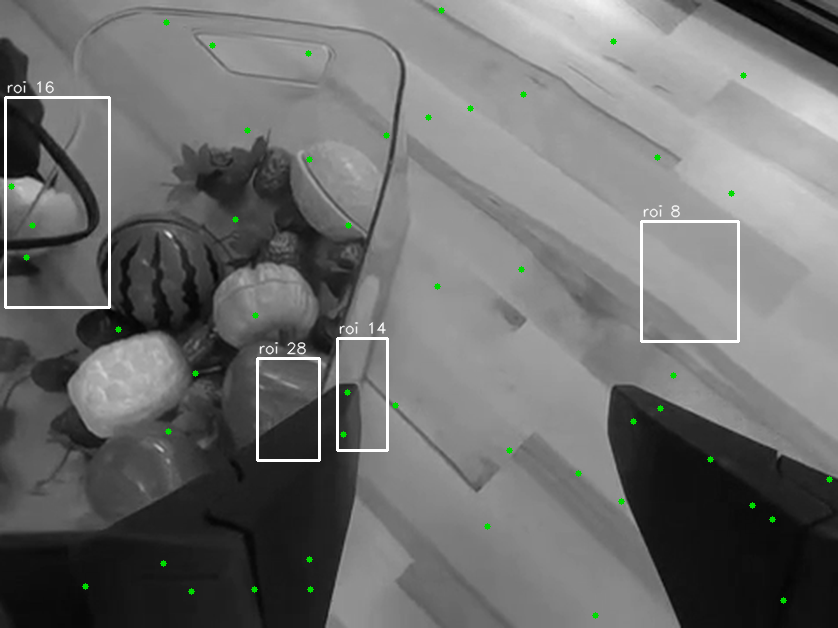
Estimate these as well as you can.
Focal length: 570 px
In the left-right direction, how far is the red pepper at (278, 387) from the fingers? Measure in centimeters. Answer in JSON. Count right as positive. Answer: {"right_cm": -8.6}
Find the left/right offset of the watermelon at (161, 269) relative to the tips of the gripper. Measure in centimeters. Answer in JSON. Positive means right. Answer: {"right_cm": -15.3}
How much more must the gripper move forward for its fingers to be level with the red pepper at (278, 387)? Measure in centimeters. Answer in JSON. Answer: {"estimate_cm": 13.1}
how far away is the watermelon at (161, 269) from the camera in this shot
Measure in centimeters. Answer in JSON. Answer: {"estimate_cm": 28.2}
